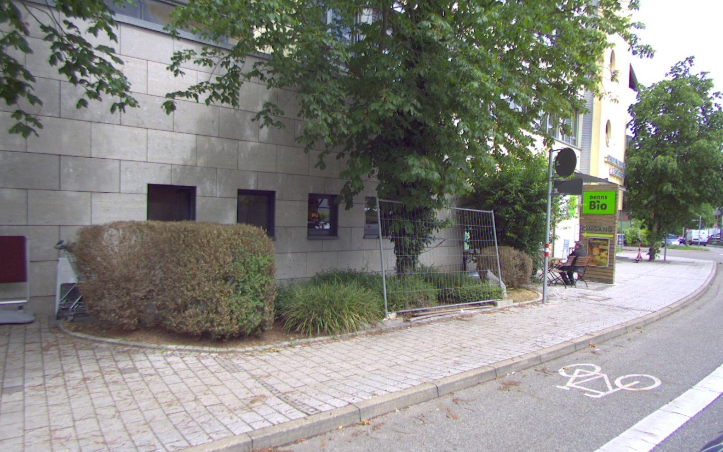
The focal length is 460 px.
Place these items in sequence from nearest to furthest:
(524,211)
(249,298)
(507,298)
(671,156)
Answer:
(249,298) → (507,298) → (524,211) → (671,156)

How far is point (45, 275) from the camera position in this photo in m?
6.45

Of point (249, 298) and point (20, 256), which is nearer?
point (249, 298)

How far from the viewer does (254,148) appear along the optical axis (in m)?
8.41

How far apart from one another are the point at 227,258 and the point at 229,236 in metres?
0.29

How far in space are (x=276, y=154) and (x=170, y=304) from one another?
394 cm

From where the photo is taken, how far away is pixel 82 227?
547 cm

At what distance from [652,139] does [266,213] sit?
79.8ft

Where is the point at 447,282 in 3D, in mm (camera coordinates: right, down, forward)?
(1862, 1172, 10001)

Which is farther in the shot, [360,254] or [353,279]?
[360,254]

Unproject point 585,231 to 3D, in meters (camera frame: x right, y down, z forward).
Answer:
(7.08, 0.16, 14.78)

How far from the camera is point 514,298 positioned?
10239 mm

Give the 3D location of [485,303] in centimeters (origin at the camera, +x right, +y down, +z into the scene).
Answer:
(251, 152, 935)

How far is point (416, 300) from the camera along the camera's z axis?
789 cm

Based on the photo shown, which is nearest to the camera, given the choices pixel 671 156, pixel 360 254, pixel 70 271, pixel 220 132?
pixel 70 271

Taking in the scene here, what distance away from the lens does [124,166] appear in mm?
7025

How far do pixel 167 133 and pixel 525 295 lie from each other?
8348 mm

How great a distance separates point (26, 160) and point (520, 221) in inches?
411

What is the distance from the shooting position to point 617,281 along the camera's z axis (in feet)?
46.5

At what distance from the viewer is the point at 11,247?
5.96 meters

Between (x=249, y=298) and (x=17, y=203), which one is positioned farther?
(x=17, y=203)

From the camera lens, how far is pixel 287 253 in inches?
352

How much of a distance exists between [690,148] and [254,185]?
24.2 meters
